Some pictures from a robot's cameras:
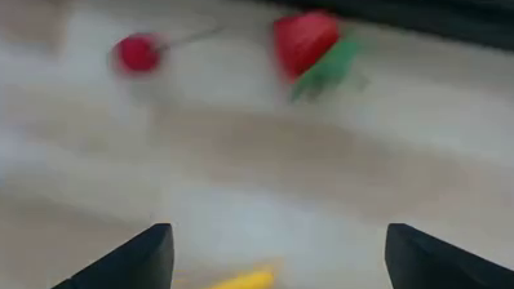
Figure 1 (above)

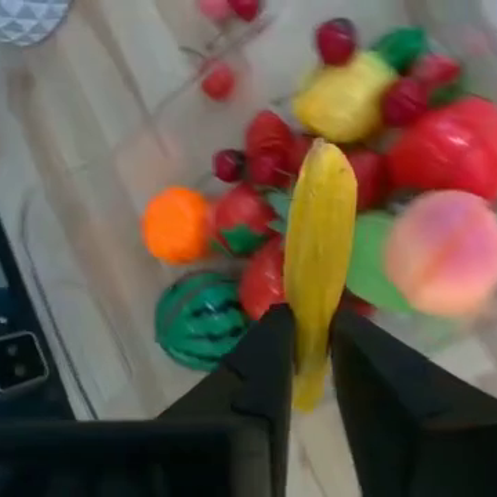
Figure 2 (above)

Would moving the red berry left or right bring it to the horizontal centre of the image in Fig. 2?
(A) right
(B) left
(B) left
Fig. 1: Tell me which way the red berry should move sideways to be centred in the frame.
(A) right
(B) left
(A) right
